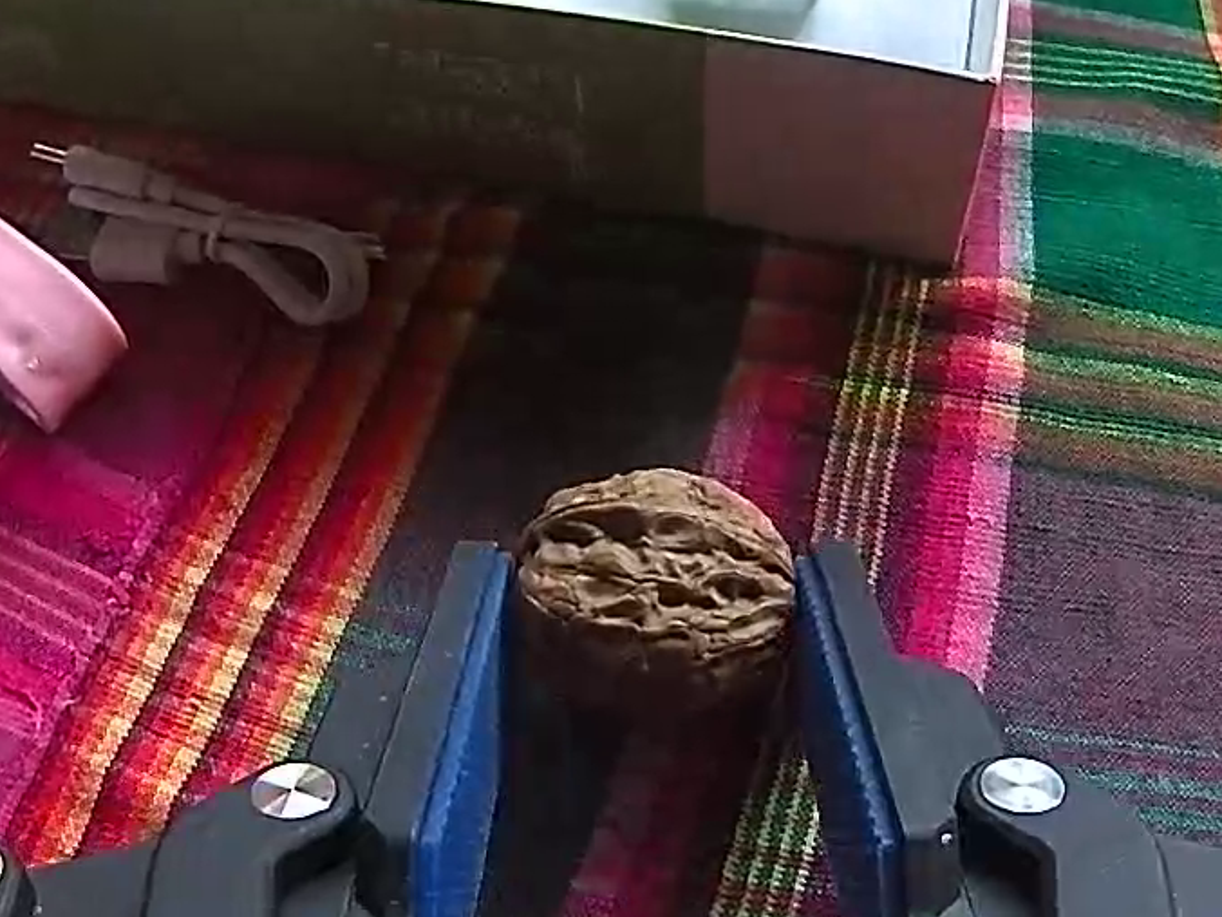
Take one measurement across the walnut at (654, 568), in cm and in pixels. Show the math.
True size ≈ 2.7 cm
Opposite edges: (654, 469), (654, 717)
Size in the image = 717 − 469 = 248 px
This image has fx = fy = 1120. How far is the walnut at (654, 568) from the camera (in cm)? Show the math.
Distance = focal length × true size / size in the image = 1120 × 2.7 / 248 = 12.2 cm
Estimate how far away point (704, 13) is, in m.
0.20
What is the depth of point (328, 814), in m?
0.07
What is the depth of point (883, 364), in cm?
14.9
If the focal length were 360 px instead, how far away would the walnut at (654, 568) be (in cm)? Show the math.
Distance = focal length × true size / size in the image = 360 × 2.7 / 248 = 3.9 cm
